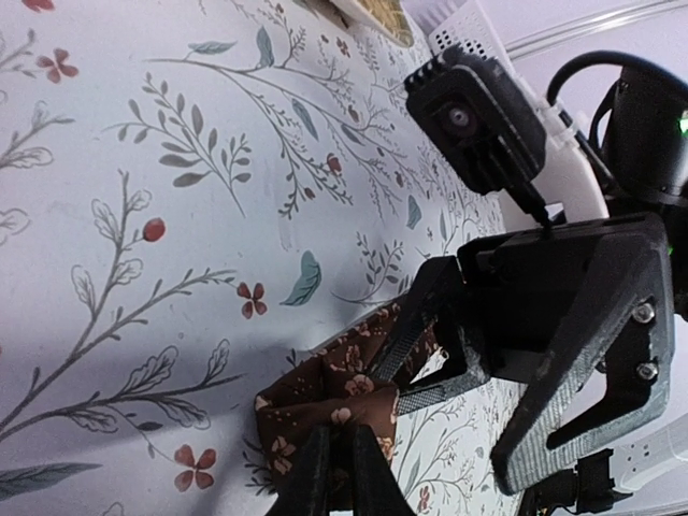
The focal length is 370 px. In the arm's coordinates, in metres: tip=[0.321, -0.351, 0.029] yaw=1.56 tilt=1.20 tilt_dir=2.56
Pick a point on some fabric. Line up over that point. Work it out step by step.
Fabric: at (223, 183)
Where the gripper would land: (341, 438)
Error right in the image ≈ -0.034 m
Error up in the image ≈ 0.077 m
Image right, in the arm's axes = (cos(yaw), sin(yaw)) = (cos(1.56), sin(1.56)) = (0.011, 1.000)
Image up, in the arm's axes = (-sin(yaw), cos(yaw)) = (-1.000, 0.011)
Move = error right × image right + error up × image up = -0.034 × (0.011, 1.000) + 0.077 × (-1.000, 0.011) = (-0.077, -0.033) m
Goal = tip + move = (0.321, -0.351) + (-0.077, -0.033) = (0.244, -0.384) m
Length of the move = √((-0.077)² + (-0.033)²) = 0.084 m
Lined up before moving (within 0.02 m)? 0.084 ≥ 0.02, so no
